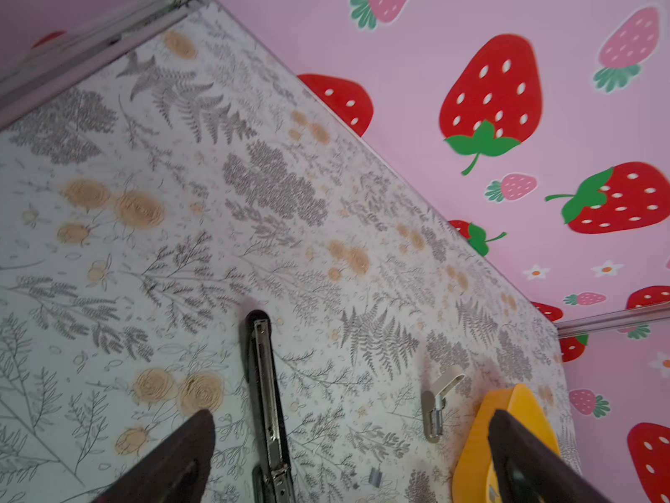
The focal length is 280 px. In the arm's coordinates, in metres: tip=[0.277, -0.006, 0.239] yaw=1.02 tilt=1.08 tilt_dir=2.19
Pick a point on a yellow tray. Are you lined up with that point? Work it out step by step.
Yellow tray: pixel (475, 475)
Where the gripper would land if lowered straight down: (203, 424)
Gap right in the image ≈ 0.348 m
Gap up in the image ≈ -0.063 m
Image right, in the arm's axes = (cos(yaw), sin(yaw)) = (cos(1.02), sin(1.02)) = (0.523, 0.852)
Image up, in the arm's axes = (-sin(yaw), cos(yaw)) = (-0.852, 0.523)
Move = gap right * image right + gap up * image up = 0.348 * (0.523, 0.852) + (-0.063) * (-0.852, 0.523) = (0.236, 0.264) m
Target = tip + move = (0.277, -0.006) + (0.236, 0.264) = (0.513, 0.258) m
Distance to move = sqrt(0.236^2 + 0.264^2) = 0.354 m
Lined up (within 0.02 m)? 0.354 >= 0.02, so no
